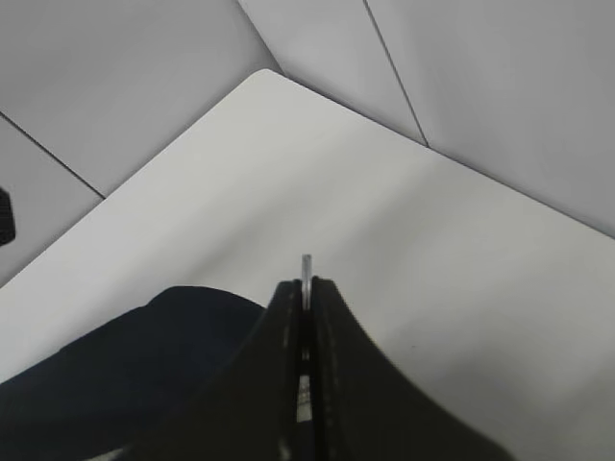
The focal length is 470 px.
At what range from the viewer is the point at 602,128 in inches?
10.03

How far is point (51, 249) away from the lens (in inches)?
29.52

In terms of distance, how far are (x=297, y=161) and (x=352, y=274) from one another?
0.644 ft

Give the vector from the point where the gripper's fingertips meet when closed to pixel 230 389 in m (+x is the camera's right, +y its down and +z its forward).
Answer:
(-0.011, 0.002, -0.048)

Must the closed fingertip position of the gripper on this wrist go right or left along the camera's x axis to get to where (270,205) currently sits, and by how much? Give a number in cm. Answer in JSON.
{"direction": "left", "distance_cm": 4.3}

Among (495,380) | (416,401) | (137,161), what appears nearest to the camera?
(416,401)

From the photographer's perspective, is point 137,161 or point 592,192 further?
point 137,161

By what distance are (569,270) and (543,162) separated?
0.07 m

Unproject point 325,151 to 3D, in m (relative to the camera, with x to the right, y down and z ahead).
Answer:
(0.018, -0.071, 0.544)

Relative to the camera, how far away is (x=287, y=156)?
578mm

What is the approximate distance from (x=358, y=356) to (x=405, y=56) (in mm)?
338

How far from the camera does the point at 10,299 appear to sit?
712 millimetres

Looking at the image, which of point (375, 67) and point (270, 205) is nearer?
point (375, 67)

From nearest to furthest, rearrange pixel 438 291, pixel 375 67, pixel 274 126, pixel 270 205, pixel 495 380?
pixel 495 380 → pixel 438 291 → pixel 375 67 → pixel 270 205 → pixel 274 126

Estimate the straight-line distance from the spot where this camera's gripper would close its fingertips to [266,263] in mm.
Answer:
356

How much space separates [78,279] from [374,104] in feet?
1.50

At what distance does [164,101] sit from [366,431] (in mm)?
746

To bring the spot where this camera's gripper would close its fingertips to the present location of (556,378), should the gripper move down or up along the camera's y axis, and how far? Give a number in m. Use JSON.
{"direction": "down", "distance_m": 0.072}

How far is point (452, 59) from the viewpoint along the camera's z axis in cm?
32.5

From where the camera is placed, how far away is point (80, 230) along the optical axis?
0.74 meters

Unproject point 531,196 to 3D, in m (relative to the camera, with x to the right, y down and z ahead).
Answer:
(0.173, -0.013, 0.370)

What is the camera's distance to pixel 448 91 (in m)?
0.36

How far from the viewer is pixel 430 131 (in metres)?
0.44

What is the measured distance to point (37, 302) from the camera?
66.2cm

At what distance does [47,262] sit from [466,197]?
2.068 ft

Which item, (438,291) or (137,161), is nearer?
(438,291)

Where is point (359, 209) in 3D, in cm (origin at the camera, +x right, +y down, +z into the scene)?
(4.9, -0.3, 45.4)
